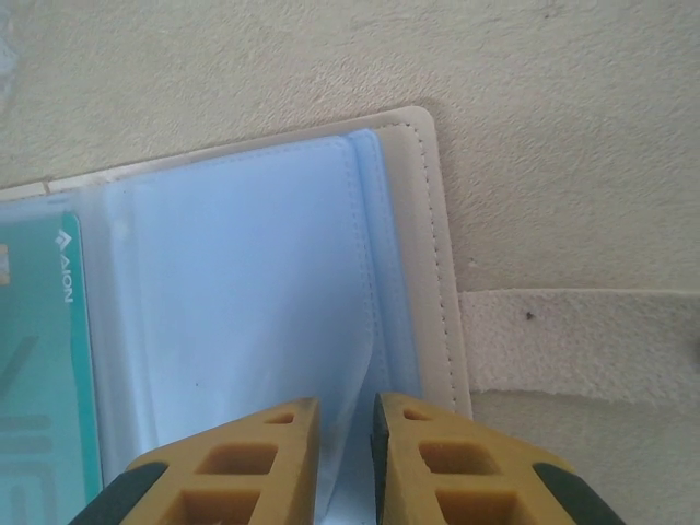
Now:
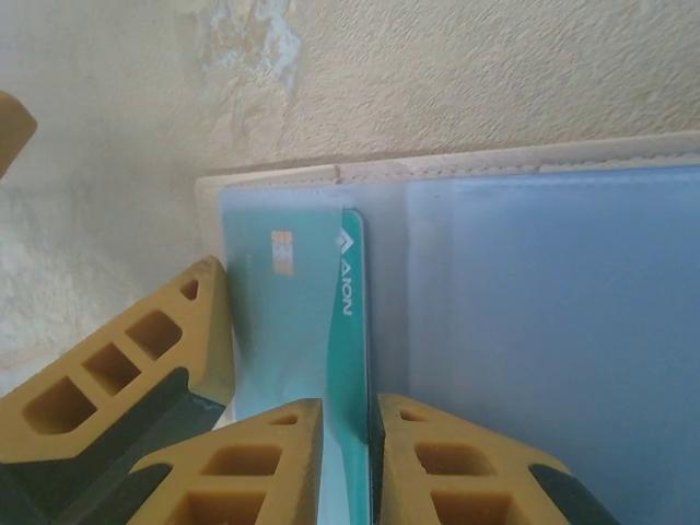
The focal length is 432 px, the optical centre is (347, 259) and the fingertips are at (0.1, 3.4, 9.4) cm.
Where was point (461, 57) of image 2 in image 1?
[150, 77]
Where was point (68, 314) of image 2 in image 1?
out of view
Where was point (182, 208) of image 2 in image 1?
out of view
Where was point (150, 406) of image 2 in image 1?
out of view
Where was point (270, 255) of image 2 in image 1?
out of view
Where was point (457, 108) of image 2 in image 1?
[150, 112]
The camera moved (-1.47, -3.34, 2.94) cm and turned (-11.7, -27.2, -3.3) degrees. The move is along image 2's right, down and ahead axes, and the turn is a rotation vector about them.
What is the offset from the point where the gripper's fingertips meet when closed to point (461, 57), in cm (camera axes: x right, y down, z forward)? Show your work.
In image 1: (150, 77)
Lens distortion: small
Corrected for the turn = (150, 77) rotated by (11.7, 27.2, 3.3) degrees = (372, -22)
Shift in x = 372 - 461 = -89 px
Pixels from centre = 372 - 347 = 25 px
Depth = (focal length × move right - pixels from centre × move ahead) / shift = (432 × (-1.47) - 25 × 2.94) / (-89) = (-635.04 - 73.5) / (-89) = -708.54 / (-89) = 8.0 cm
Right of the camera = (x - centre x) × depth / focal length = (461 - 347) × 8.0 / 432 = 2.1 cm
Down from the camera = (y - centre y) × depth / focal length = (57 - 259) × 8.0 / 432 = -3.7 cm
From the fingertips = (right, down, depth) - fingertips = (2.1, -3.7, 8.0) - (0.1, 3.4, 9.4) = (2.0, -7.1, -1.4) cm
Between the fingers? no
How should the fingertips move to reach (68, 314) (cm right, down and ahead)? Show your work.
In image 1: out of view, so can't triangulate
Depth ≈ 25.2 cm
Right of the camera ≈ -16.5 cm
Down from the camera ≈ 3.2 cm
From the fingertips = (right, down, depth) - fingertips = (-16.5, 3.2, 25.2) - (0.1, 3.4, 9.4) = (-16.6, -0.2, 15.8) cm
Between the fingers? no
